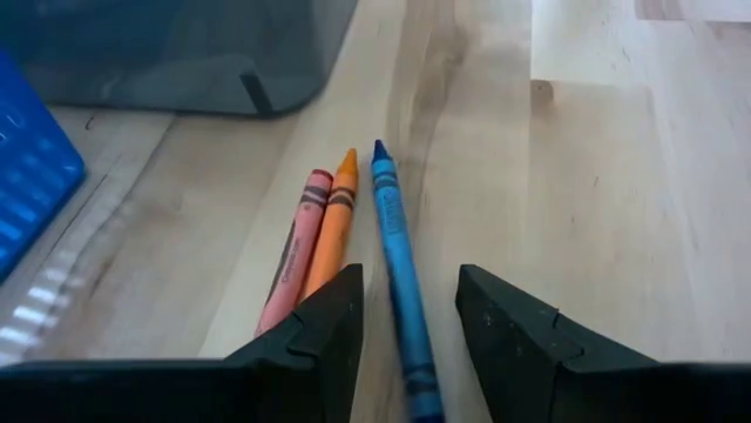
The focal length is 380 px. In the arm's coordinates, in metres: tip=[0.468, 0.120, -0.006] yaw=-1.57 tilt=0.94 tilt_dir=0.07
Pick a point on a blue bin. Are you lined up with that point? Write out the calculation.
Blue bin: at (42, 172)
Going straight down, the gripper lands at: (414, 281)
Gap right in the image ≈ -0.123 m
Gap up in the image ≈ 0.038 m
Image right, in the arm's axes = (cos(yaw), sin(yaw)) = (cos(-1.57), sin(-1.57)) = (0.001, -1.000)
Image up, in the arm's axes = (-sin(yaw), cos(yaw)) = (1.000, 0.001)
Move = gap right × image right + gap up × image up = -0.123 × (0.001, -1.000) + 0.038 × (1.000, 0.001) = (0.038, 0.123) m
New position = tip + move = (0.468, 0.120) + (0.038, 0.123) = (0.506, 0.243) m
Distance to move = √(0.038² + 0.123²) = 0.129 m
Lined up (within 0.02 m)? 0.129 ≥ 0.02, so no
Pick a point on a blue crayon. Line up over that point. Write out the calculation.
Blue crayon: at (418, 368)
Going straight down, the gripper lands at: (414, 281)
Gap right in the image ≈ 0.000 m
Gap up in the image ≈ -0.024 m
Image right, in the arm's axes = (cos(yaw), sin(yaw)) = (cos(-1.57), sin(-1.57)) = (0.001, -1.000)
Image up, in the arm's axes = (-sin(yaw), cos(yaw)) = (1.000, 0.001)
Move = gap right × image right + gap up × image up = 0.000 × (0.001, -1.000) + (-0.024) × (1.000, 0.001) = (-0.024, 0.000) m
New position = tip + move = (0.468, 0.120) + (-0.024, 0.000) = (0.444, 0.120) m
Distance to move = √((-0.024)² + 0.000²) = 0.024 m
Lined up to begin with (within 0.02 m)? 0.024 ≥ 0.02, so no
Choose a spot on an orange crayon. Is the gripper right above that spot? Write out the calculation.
Orange crayon: at (337, 217)
Going straight down, the gripper lands at: (414, 281)
Gap right in the image ≈ -0.022 m
Gap up in the image ≈ 0.019 m
Image right, in the arm's axes = (cos(yaw), sin(yaw)) = (cos(-1.57), sin(-1.57)) = (0.001, -1.000)
Image up, in the arm's axes = (-sin(yaw), cos(yaw)) = (1.000, 0.001)
Move = gap right × image right + gap up × image up = -0.022 × (0.001, -1.000) + 0.019 × (1.000, 0.001) = (0.019, 0.022) m
New position = tip + move = (0.468, 0.120) + (0.019, 0.022) = (0.487, 0.142) m
Distance to move = √(0.019² + 0.022²) = 0.029 m
Lined up (within 0.02 m)? 0.029 ≥ 0.02, so no
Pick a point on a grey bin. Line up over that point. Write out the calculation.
Grey bin: at (225, 56)
Going straight down, the gripper lands at: (414, 281)
Gap right in the image ≈ -0.058 m
Gap up in the image ≈ 0.070 m
Image right, in the arm's axes = (cos(yaw), sin(yaw)) = (cos(-1.57), sin(-1.57)) = (0.001, -1.000)
Image up, in the arm's axes = (-sin(yaw), cos(yaw)) = (1.000, 0.001)
Move = gap right × image right + gap up × image up = -0.058 × (0.001, -1.000) + 0.070 × (1.000, 0.001) = (0.070, 0.058) m
New position = tip + move = (0.468, 0.120) + (0.070, 0.058) = (0.538, 0.178) m
Distance to move = √(0.070² + 0.058²) = 0.091 m
Lined up to begin with (within 0.02 m)? 0.091 ≥ 0.02, so no
